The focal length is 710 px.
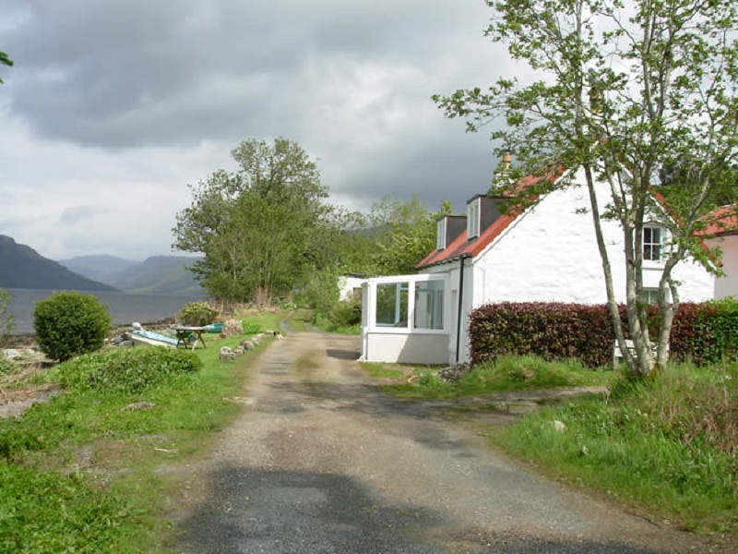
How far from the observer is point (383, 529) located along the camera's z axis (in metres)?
6.42

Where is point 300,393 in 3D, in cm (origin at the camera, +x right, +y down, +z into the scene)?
(-153, 260, 1581)

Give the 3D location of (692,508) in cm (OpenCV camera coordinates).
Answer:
(320, 229, 702)

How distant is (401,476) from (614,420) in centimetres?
354

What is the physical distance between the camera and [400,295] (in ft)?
77.7

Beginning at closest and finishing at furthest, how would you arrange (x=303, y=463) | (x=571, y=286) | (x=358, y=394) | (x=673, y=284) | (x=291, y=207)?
1. (x=303, y=463)
2. (x=673, y=284)
3. (x=358, y=394)
4. (x=571, y=286)
5. (x=291, y=207)

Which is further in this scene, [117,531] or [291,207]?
[291,207]

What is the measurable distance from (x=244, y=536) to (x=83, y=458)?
11.7ft

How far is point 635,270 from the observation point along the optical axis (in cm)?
1284

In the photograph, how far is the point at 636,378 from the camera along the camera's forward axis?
1227cm

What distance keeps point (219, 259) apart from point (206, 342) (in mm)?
27957

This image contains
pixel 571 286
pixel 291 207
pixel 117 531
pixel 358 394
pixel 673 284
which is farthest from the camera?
pixel 291 207

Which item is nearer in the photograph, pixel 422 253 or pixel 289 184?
pixel 422 253

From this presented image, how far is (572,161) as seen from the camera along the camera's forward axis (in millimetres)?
12227

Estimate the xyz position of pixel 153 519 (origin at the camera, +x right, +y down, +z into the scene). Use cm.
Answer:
(-197, 222, 649)

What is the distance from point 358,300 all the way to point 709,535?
132 ft

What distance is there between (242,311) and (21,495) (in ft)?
154

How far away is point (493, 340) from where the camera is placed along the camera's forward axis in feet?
61.7

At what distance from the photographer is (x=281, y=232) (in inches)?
2470

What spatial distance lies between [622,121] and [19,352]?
25616 mm

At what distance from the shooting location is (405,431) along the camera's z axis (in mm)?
11453

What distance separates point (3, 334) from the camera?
14672 mm

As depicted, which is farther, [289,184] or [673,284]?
[289,184]
